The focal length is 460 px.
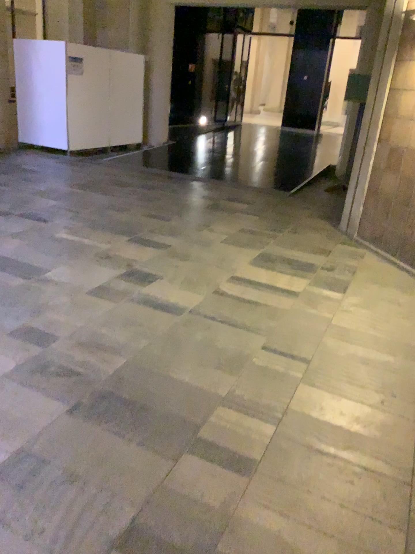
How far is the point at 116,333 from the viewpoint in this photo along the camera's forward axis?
9.37ft

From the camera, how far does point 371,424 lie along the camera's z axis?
7.40 ft

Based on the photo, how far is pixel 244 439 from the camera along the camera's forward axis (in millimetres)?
2078

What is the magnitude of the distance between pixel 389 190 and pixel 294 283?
1.60m

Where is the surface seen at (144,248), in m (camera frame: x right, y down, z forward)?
(-0.58, -0.21, 4.34)

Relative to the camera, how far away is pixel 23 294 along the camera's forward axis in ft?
10.6

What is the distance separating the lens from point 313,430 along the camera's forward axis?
2168 millimetres

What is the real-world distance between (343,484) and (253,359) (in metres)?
0.94

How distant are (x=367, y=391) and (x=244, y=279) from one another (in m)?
1.58

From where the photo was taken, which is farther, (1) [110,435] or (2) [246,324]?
(2) [246,324]

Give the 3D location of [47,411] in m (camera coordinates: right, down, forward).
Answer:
(-0.74, 0.65, 2.15)

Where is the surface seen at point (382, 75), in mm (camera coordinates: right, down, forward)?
(1714, -1900, 4480)

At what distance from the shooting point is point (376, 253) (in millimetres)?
4699

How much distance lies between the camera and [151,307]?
10.6 feet

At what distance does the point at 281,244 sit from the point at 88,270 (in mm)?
2041

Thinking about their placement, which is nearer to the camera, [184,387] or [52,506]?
[52,506]

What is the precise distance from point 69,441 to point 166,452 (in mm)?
421

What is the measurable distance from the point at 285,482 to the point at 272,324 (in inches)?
54.2

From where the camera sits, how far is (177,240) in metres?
4.67

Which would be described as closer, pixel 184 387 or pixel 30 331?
pixel 184 387

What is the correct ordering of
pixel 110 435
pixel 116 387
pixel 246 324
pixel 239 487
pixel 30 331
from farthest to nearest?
pixel 246 324 → pixel 30 331 → pixel 116 387 → pixel 110 435 → pixel 239 487

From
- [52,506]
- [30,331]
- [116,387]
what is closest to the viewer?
[52,506]

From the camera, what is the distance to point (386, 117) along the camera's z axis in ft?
14.8
